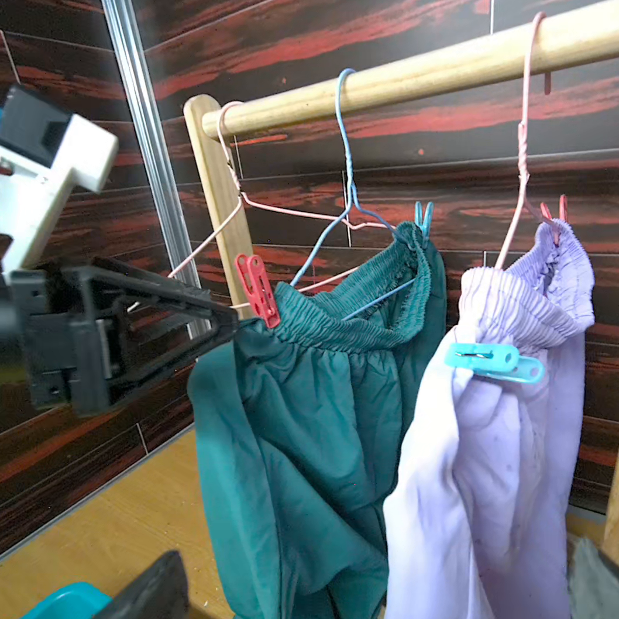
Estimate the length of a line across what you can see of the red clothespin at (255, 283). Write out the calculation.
Physical size: about 5.5 cm
Opposite edges: (247, 256), (270, 327)
Size in the image = sqrt((270 - 247)^2 + (327 - 256)^2) = 75 px
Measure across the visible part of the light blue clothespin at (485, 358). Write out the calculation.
Physical size: about 5.2 cm
Opposite edges: (447, 353), (544, 368)
Size in the image = sqrt((544 - 447)^2 + (368 - 353)^2) = 98 px
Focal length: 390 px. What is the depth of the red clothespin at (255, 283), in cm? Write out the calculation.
Distance from the camera = focal length * physical size / size in the image = 390 * 5.5 / 75 = 28.6 cm
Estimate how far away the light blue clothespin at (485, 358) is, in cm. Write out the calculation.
Distance from the camera = focal length * physical size / size in the image = 390 * 5.2 / 98 = 20.7 cm
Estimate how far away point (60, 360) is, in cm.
21.4
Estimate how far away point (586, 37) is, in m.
0.242
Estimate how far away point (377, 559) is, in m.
0.418
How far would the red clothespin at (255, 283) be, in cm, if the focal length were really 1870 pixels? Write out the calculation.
Distance from the camera = focal length * physical size / size in the image = 1870 * 5.5 / 75 = 137.1 cm
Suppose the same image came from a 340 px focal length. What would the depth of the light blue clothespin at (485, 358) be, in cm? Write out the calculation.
Distance from the camera = focal length * physical size / size in the image = 340 * 5.2 / 98 = 18.0 cm
